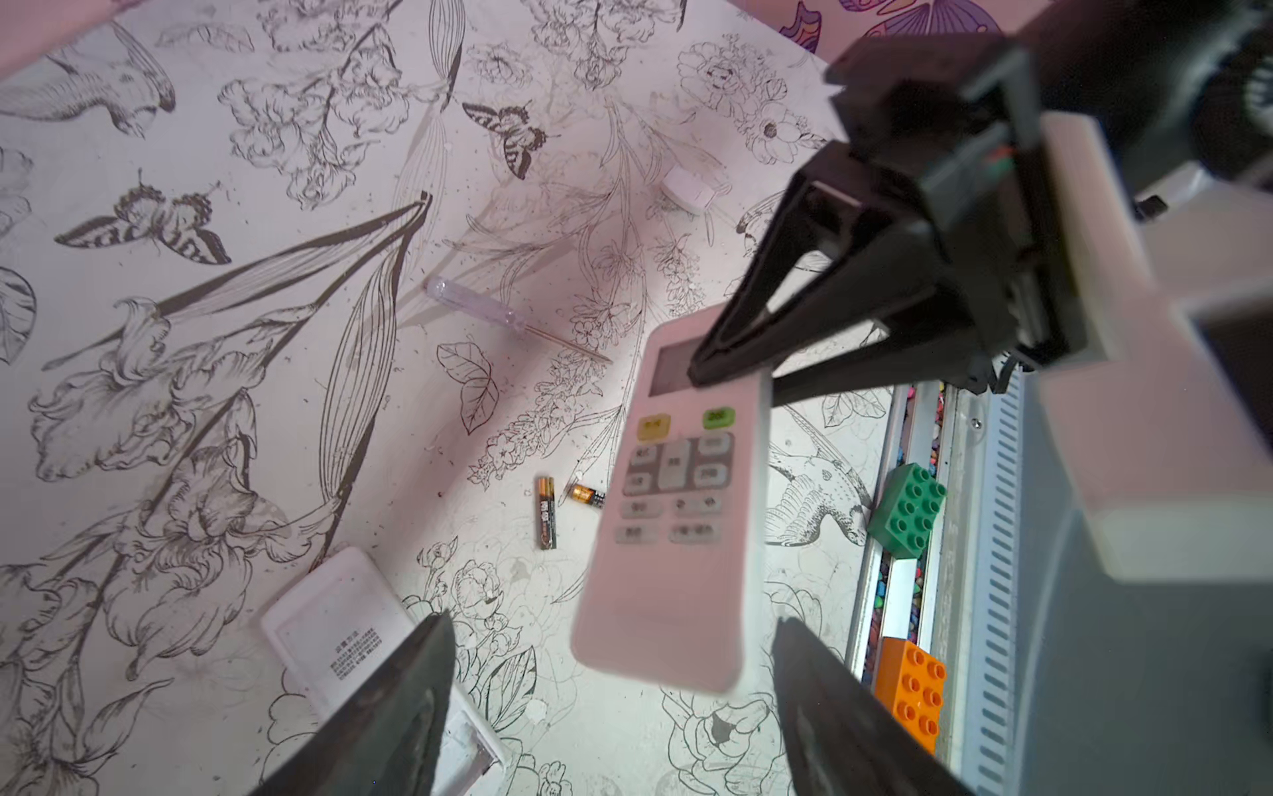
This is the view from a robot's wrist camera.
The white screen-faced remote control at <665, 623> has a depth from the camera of 11.9 cm.
